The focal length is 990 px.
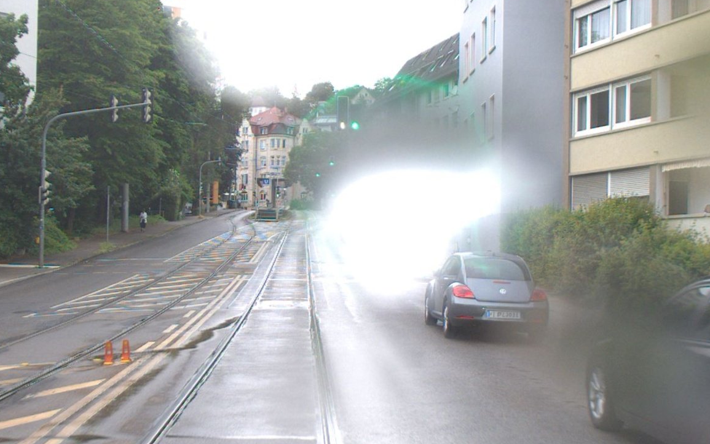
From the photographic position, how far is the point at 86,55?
58209mm

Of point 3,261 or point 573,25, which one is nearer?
point 573,25

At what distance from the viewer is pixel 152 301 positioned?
2391cm

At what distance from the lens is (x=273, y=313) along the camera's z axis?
2091 cm

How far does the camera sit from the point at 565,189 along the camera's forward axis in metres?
34.9

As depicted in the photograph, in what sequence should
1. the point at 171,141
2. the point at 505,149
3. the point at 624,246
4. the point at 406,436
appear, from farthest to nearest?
the point at 171,141 > the point at 505,149 > the point at 624,246 > the point at 406,436

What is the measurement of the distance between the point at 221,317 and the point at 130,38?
39.2m

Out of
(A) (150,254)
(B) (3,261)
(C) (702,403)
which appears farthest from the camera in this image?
(A) (150,254)

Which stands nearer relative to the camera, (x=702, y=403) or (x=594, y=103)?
(x=702, y=403)

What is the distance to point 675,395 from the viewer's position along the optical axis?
7.31 m

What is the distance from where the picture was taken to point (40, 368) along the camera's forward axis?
12377mm

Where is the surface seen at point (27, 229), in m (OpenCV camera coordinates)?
(-14.01, 0.28, 42.02)

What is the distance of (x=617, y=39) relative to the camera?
32.5 meters

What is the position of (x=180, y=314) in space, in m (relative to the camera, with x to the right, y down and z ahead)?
(-3.68, 1.85, 20.77)

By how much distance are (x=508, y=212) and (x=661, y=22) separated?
24.3 ft

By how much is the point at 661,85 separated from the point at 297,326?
55.7ft

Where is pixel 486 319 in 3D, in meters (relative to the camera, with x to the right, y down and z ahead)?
(2.24, 1.58, 17.03)

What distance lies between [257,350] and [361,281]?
55.6ft

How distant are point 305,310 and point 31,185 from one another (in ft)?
75.9

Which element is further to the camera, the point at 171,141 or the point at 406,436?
the point at 171,141

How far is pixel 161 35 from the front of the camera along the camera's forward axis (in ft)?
217

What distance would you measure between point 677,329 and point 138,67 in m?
51.6

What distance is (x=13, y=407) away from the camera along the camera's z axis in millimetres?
9416
